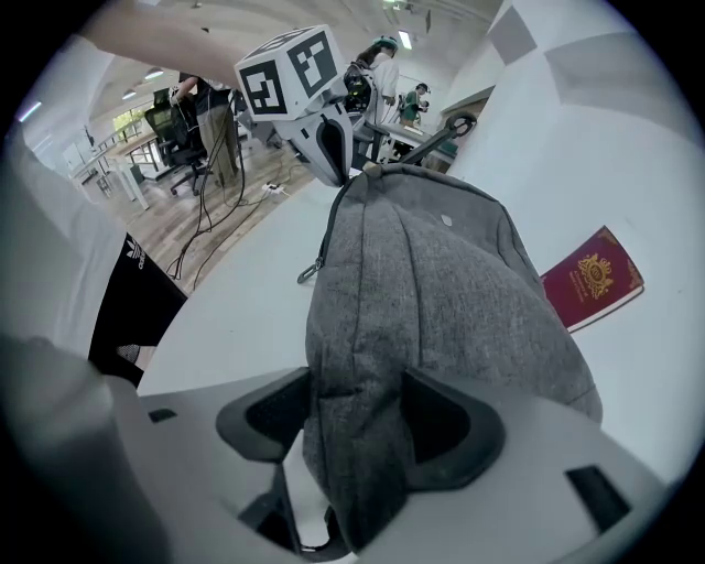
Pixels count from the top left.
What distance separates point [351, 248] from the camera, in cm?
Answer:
I'd estimate 12.4 centimetres.
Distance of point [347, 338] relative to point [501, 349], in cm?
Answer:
About 10.6 centimetres apart.
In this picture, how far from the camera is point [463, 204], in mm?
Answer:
Roughly 205 millimetres from the viewpoint.
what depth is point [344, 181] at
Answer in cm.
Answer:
22.5 centimetres.
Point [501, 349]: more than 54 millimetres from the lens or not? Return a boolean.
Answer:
true
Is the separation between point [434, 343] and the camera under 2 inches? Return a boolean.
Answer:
false
